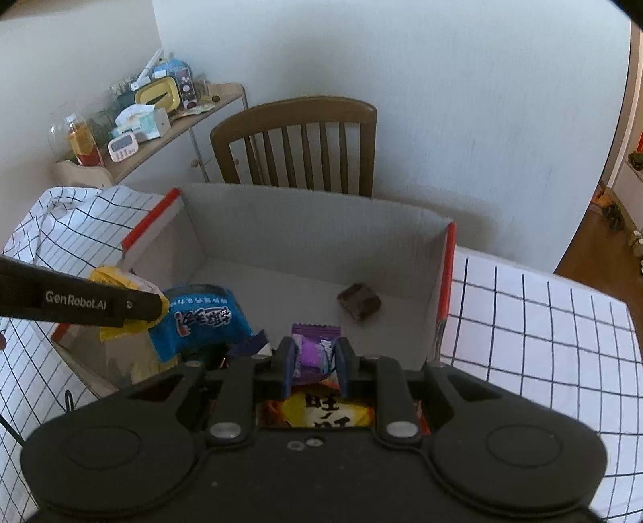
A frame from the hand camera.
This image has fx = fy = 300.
- Is the box seen at (313, 229) located more distant from the camera compared to the orange-yellow packet seen at (325, 410)? True or false?
- True.
- Quick one: depth of the small purple candy wrapper seen at (311, 348) (mm)?
- 137 mm.
- distance from camera to the spot at pixel (231, 54) (mm)?
- 798 mm.
- Depth check: which is nearer the camera, the spot at pixel (233, 167) or the spot at pixel (527, 386)?
- The spot at pixel (527, 386).
- How far is the spot at pixel (439, 331) from where the picture was taken (mm)?
- 161 mm.
- Which one is deeper in the image, the spot at pixel (151, 320) or the spot at pixel (558, 303)?
- The spot at pixel (558, 303).
- Would you say the spot at pixel (422, 216) lies more than 300 mm from where the camera is? True or false?
- False.
- The small purple candy wrapper seen at (311, 348) to the spot at pixel (527, 386), how far (mm)?
- 228 mm.
